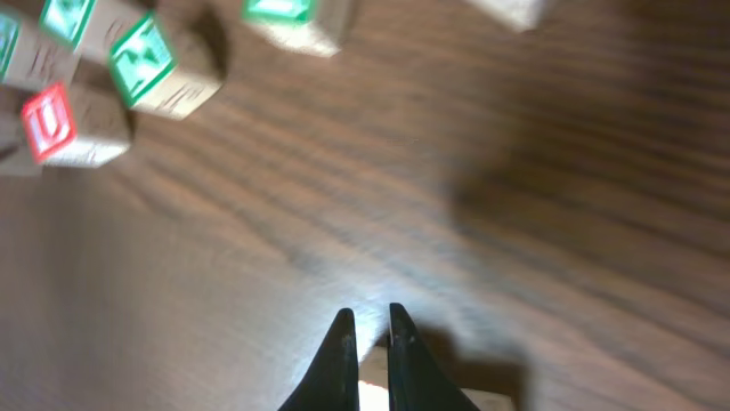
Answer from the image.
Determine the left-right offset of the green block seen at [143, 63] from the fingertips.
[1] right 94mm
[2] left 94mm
2
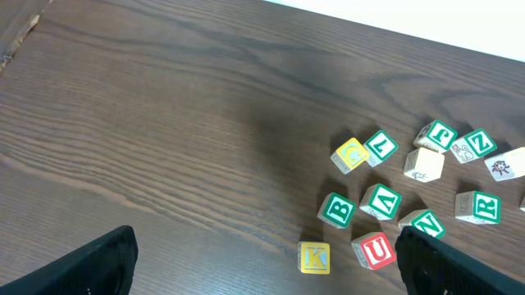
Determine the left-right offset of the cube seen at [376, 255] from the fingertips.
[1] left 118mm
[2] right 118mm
2
